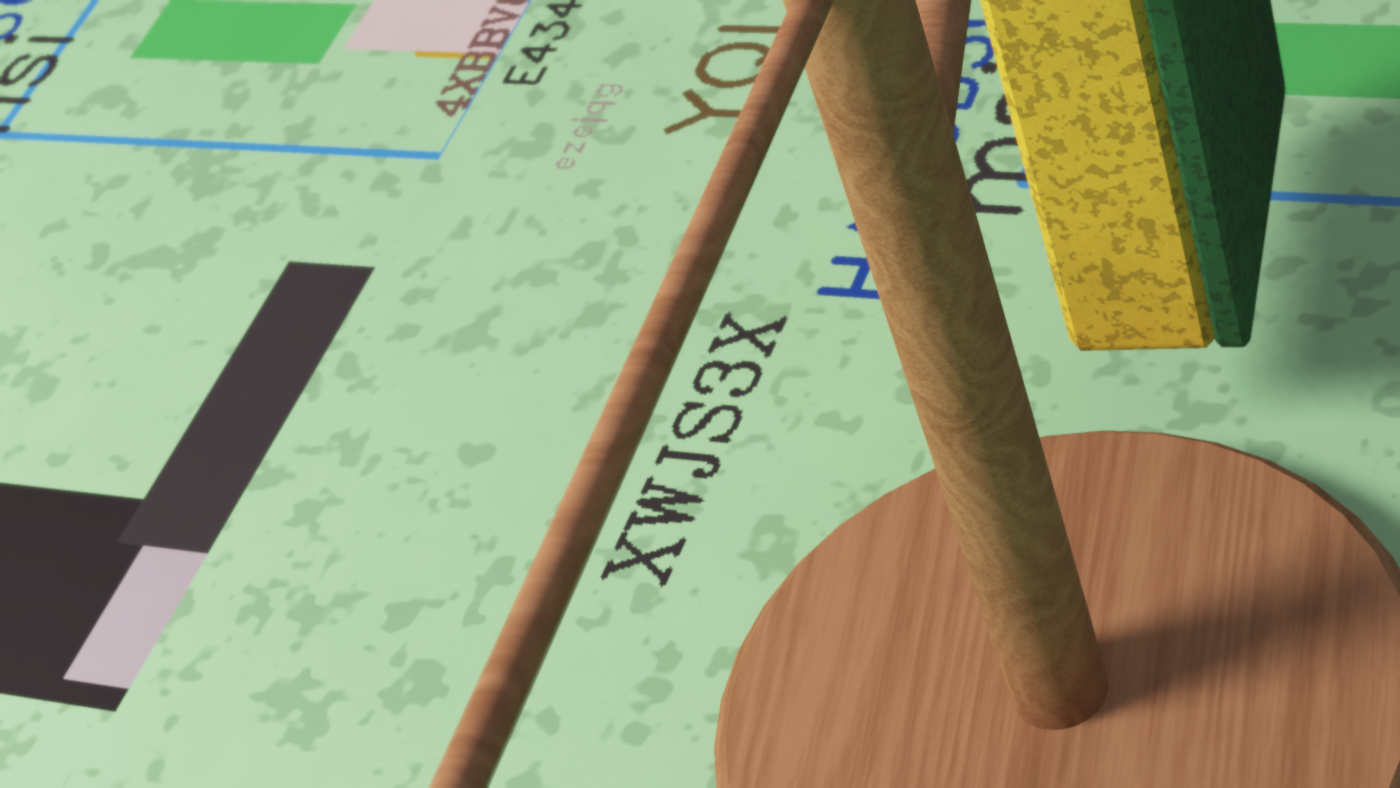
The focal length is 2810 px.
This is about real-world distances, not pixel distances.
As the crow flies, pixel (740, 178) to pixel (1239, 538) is 8 inches.
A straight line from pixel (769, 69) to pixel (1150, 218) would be 6 inches long.
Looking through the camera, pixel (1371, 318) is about 22 inches away.
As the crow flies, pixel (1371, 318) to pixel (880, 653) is 5 inches.
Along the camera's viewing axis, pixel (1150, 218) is 19 inches out.
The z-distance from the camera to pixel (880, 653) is 20 inches.
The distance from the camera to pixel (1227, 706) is 19 inches.
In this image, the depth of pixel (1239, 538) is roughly 20 inches.
